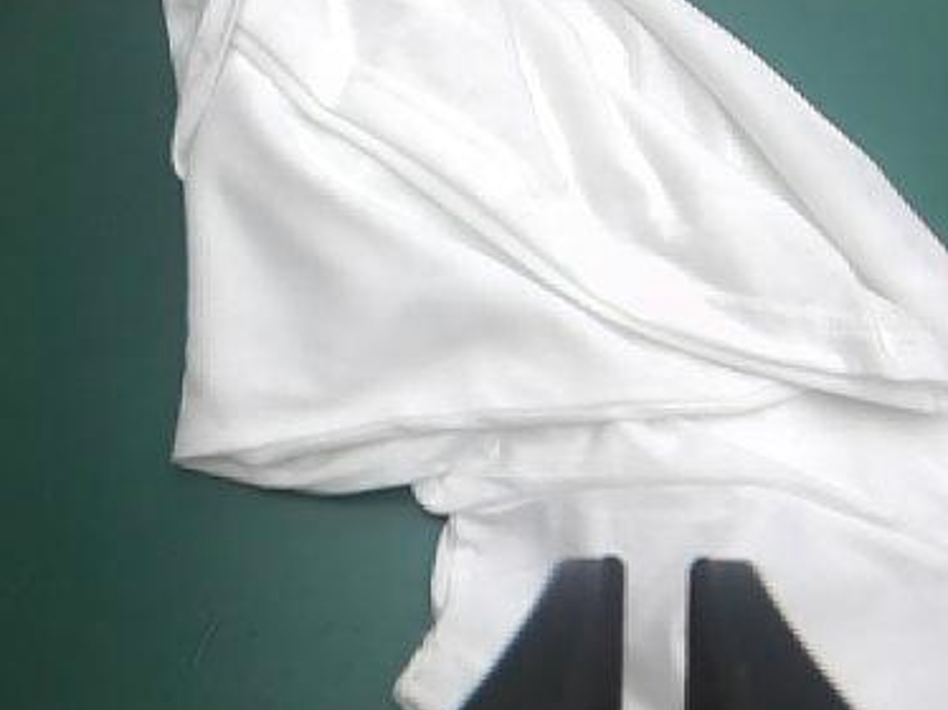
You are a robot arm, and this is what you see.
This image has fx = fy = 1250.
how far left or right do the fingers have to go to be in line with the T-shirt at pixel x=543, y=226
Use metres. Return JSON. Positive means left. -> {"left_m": 0.035}
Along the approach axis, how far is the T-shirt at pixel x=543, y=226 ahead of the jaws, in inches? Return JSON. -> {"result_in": 11.6}
